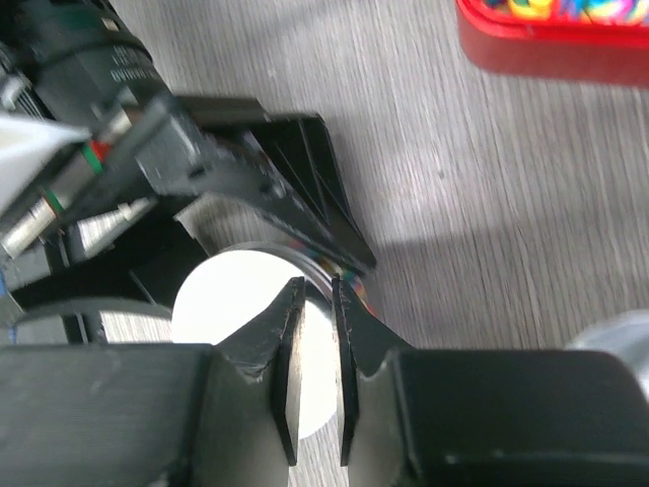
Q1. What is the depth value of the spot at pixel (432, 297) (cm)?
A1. 19.9 cm

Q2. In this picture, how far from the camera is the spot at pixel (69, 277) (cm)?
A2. 16.3 cm

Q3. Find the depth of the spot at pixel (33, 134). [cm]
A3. 10.8 cm

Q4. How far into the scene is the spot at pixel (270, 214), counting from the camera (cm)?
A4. 14.8 cm

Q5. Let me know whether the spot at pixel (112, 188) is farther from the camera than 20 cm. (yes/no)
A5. No

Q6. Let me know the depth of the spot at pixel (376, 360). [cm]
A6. 7.5 cm

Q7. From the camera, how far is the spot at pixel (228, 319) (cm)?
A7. 16.2 cm

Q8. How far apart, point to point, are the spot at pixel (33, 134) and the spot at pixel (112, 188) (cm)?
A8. 2.4 cm

